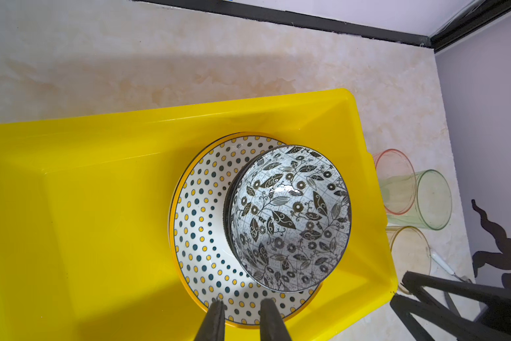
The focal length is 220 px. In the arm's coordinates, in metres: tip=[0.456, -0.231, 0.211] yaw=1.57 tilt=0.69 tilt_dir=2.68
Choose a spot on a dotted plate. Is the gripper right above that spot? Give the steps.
Dotted plate: pixel (205, 240)
Spot straight below the gripper: (188, 261)
Error right in the picture ≈ 0.020 m
Error up in the picture ≈ 0.019 m
Picture right, in the arm's axes = (cos(yaw), sin(yaw)) = (cos(1.57), sin(1.57)) = (0.001, 1.000)
Picture up, in the arm's axes = (-sin(yaw), cos(yaw)) = (-1.000, 0.001)
Move = error right × picture right + error up × picture up = 0.020 × (0.001, 1.000) + 0.019 × (-1.000, 0.001) = (-0.019, 0.020) m
Target = tip + move = (0.456, -0.231) + (-0.019, 0.020) = (0.437, -0.211) m
Distance to move = √((-0.019)² + 0.020²) = 0.028 m
Lined up (within 0.02 m)? 0.028 ≥ 0.02, so no
